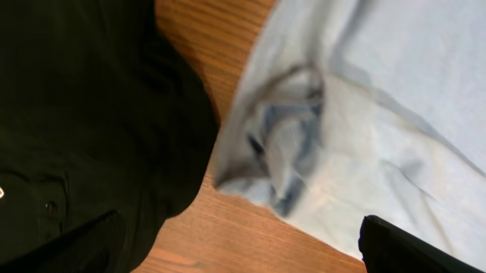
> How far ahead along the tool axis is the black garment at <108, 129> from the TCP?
about 11.6 cm
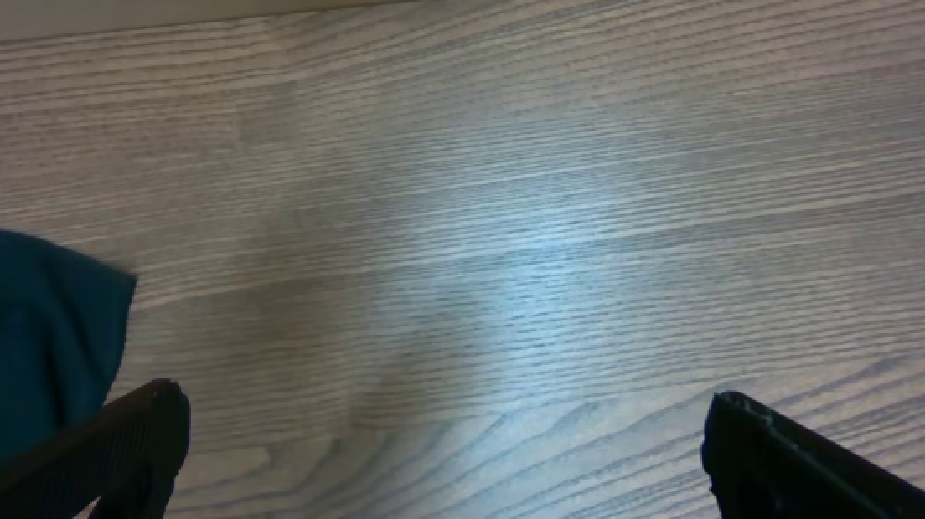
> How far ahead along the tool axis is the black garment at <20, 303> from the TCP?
about 17.2 cm
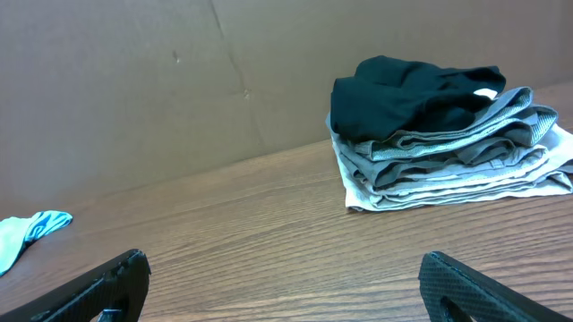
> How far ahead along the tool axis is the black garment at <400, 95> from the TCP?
about 28.5 cm
